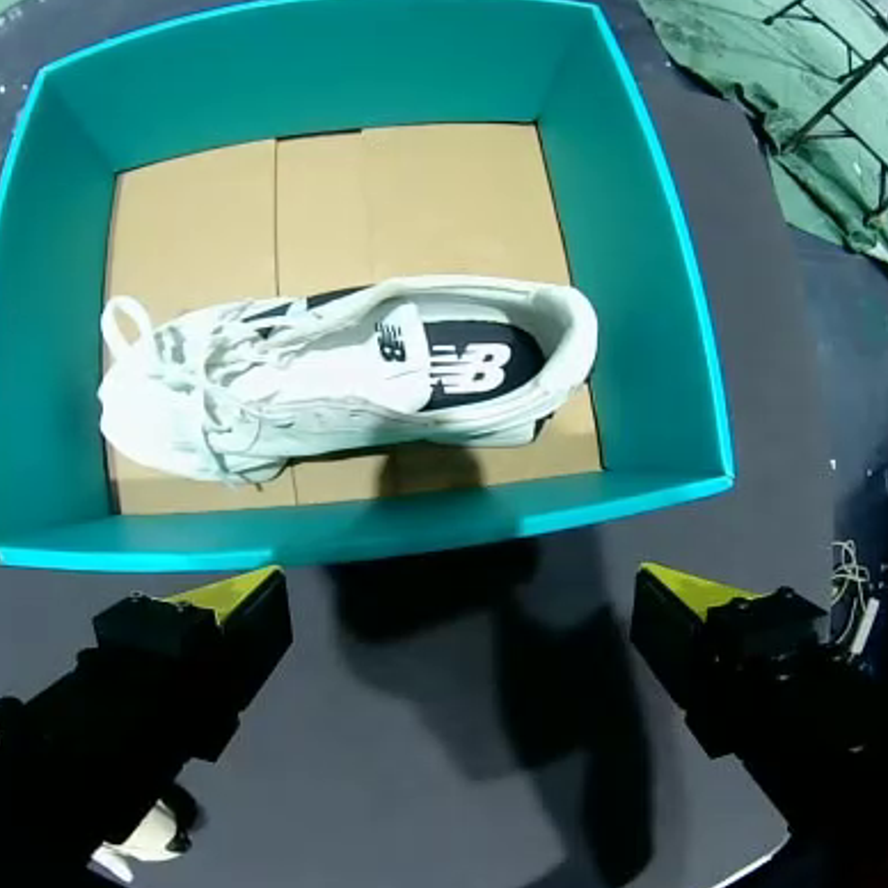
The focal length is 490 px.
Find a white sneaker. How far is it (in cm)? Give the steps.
Position in the image: (351, 374)
Edges: (343, 293), (353, 450)
Span in the image = sqrt((353 - 343)^2 + (450 - 293)^2) = 157 px
Real span: about 7.5 cm
Distance = focal length * real span / span in the image = 490 * 7.5 / 157 = 23.4 cm
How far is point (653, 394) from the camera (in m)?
0.260
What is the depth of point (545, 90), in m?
0.313
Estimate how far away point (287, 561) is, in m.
0.168
